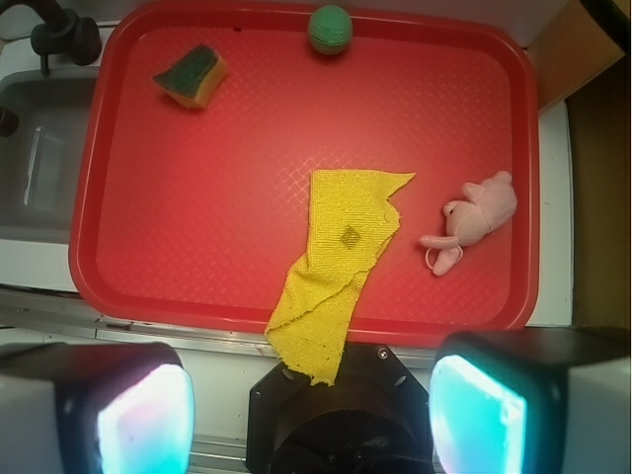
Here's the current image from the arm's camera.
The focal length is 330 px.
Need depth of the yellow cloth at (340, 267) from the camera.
27.4 centimeters
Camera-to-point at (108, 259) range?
29.1 centimeters
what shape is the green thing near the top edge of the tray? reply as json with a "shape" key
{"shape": "sphere"}
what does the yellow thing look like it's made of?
woven fabric
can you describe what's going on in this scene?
a red tray sits next to a small grey sink, with a few items spread out on it, including a sponge, a ball and a pink stuffed toy. a yellow cloth hangs over the tray's near edge, and parts of the gripper with glowing lights show at the bottom.
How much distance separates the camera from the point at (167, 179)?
29.7 centimeters
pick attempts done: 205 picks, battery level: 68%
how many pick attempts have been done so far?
205 picks have been done so far.
